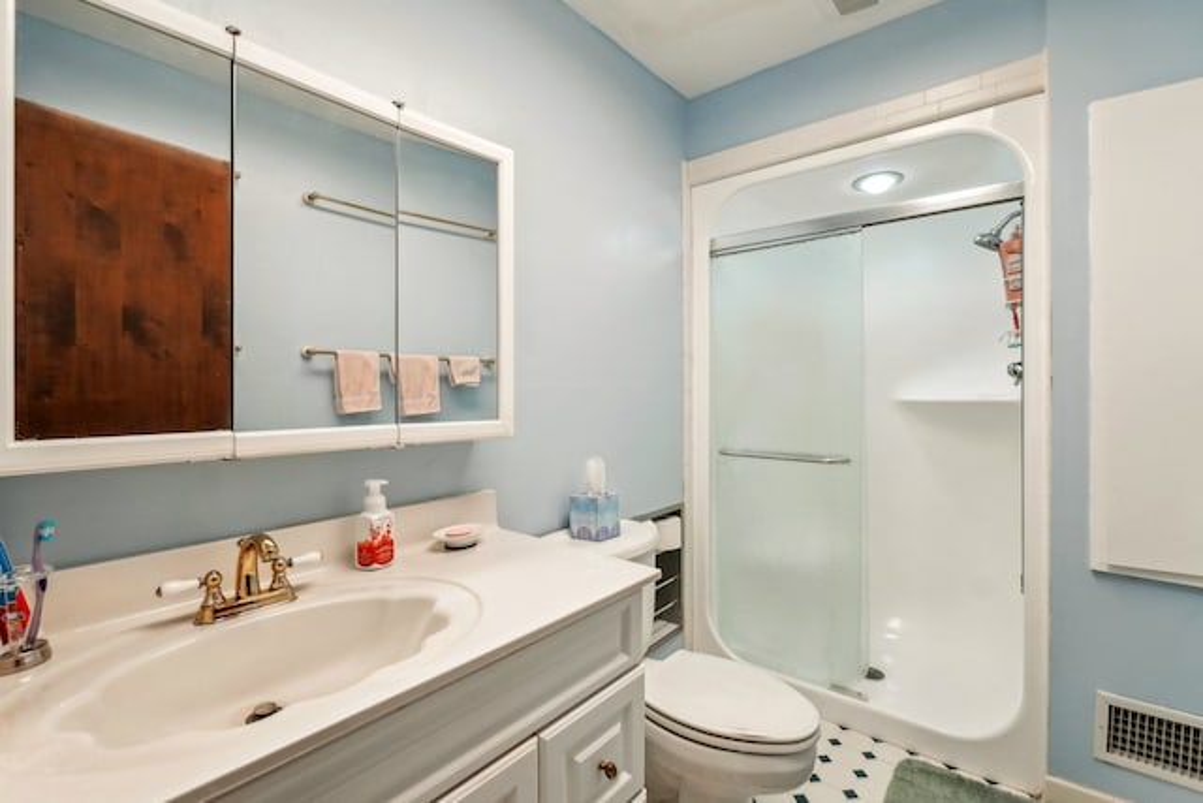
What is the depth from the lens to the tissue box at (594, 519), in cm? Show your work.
Edge pixels: (568, 517), (620, 517)
Real span across the view: about 14.3 cm
Apparent span = 620 - 568 = 52 px
Focal length: about 540 px
Distance from the camera = focal length * real span / apparent span = 540 * 14.3 / 52 = 148.5 cm
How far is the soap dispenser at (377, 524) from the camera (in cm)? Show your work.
Edge pixels: (375, 478), (374, 569)
Real span across the view: about 17.5 cm
Apparent span = sqrt((375 - 374)^2 + (569 - 478)^2) = 91 px
Distance from the camera = focal length * real span / apparent span = 540 * 17.5 / 91 = 103.8 cm
